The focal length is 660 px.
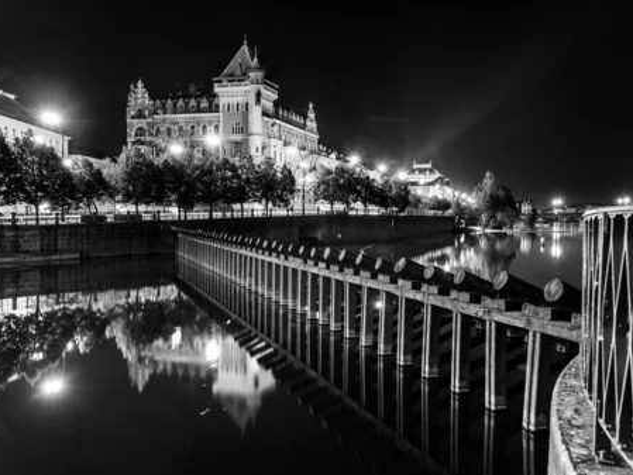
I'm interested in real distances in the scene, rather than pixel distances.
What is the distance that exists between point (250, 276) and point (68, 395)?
18.6m

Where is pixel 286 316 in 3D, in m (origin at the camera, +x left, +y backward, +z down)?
(1.35, -29.75, 3.58)

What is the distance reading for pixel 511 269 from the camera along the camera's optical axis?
66.2m

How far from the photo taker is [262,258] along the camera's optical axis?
34.3 metres

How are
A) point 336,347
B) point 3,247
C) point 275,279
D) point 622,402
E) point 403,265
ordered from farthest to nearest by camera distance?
point 3,247 > point 275,279 > point 336,347 > point 403,265 > point 622,402

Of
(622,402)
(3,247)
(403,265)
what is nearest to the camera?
(622,402)

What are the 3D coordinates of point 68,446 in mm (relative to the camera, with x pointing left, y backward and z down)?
(6015, -15718, 5059)

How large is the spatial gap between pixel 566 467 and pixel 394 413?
438 inches

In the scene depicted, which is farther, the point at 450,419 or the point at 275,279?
the point at 275,279

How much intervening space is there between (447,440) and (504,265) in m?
57.8

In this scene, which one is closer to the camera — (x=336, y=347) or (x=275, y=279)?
(x=336, y=347)

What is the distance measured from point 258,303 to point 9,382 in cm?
1431

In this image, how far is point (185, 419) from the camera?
57.9ft

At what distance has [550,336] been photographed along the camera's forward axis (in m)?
12.8

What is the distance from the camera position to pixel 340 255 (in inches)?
963

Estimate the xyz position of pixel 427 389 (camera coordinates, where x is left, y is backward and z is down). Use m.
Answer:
(-2.96, -17.65, 4.06)

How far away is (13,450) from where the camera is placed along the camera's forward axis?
15.6 metres

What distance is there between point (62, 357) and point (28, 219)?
36.8 meters

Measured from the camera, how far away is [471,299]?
15208 millimetres

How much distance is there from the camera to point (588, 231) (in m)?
7.64

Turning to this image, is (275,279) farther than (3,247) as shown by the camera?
No

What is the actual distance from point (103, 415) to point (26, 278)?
106 feet

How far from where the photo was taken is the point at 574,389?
27.0 ft
